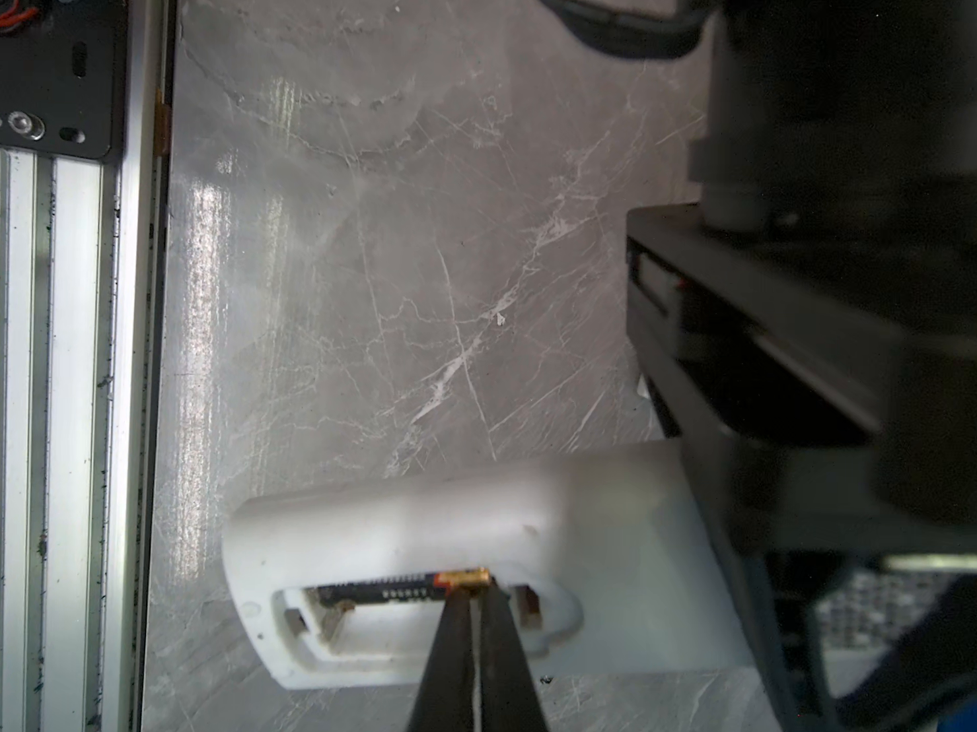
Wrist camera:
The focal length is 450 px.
The battery near (393, 582): left or right of the hand? Format: JSON
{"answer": "left"}
Project the fingertip-to-remote near (413, 518) vector onto the approach axis: how long is it (cm)? Format: JSON
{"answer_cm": 0.8}
how far do I still have to push forward to be even with the battery near (393, 582)
Measure in cm. Format: JSON
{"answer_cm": 0.6}
Relative to my gripper, is the remote near (413, 518) on the left or the right? Format: JSON
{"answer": "left"}
